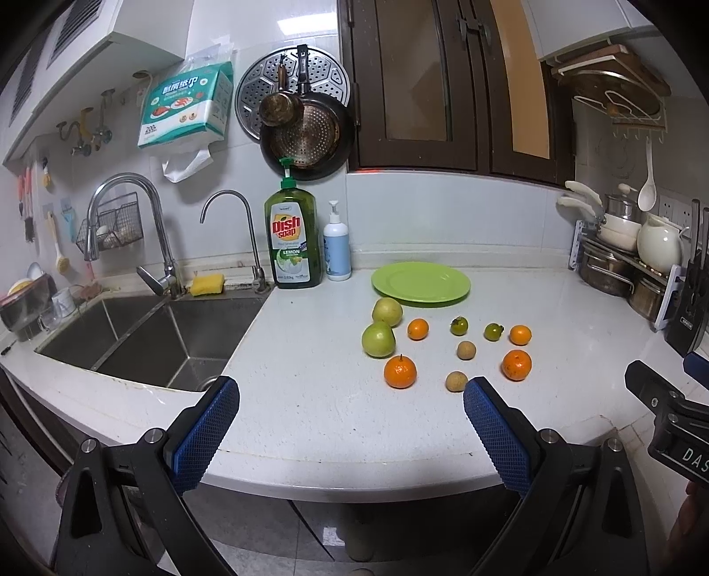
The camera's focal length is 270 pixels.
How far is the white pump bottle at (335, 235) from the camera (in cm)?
62.7
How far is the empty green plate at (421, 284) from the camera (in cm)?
59.1
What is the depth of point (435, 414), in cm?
28.2
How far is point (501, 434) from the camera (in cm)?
7.4
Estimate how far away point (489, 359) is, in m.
0.360
